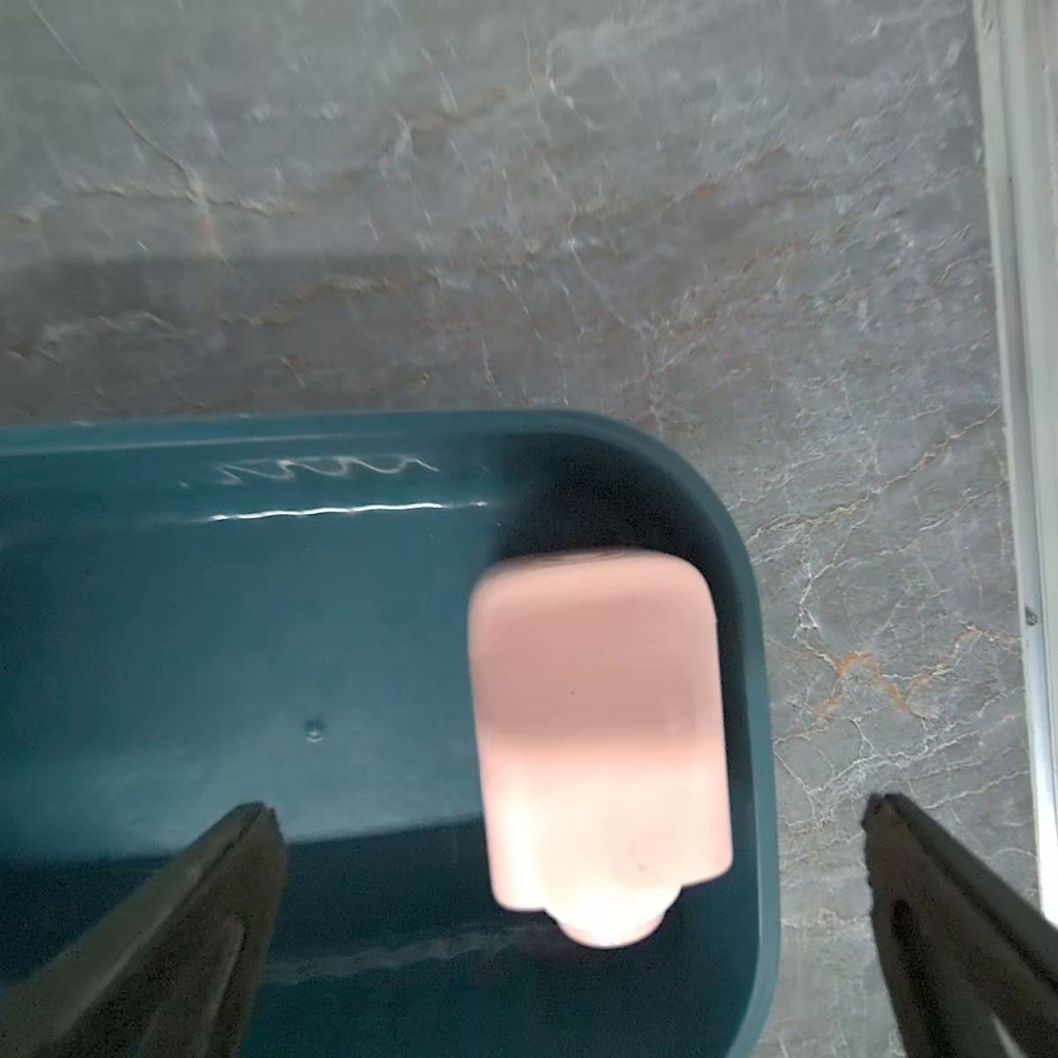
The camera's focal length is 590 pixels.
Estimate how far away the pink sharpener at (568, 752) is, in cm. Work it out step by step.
Physical span ~ 5.2 cm
Edges: (479, 760), (724, 739)
Apparent span = sqrt((724 - 479)**2 + (760 - 739)**2) = 246 px
Depth = focal length * physical span / apparent span = 590 * 5.2 / 246 = 12.5 cm
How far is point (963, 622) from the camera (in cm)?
22.0
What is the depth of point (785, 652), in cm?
21.1
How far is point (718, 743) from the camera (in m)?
0.127
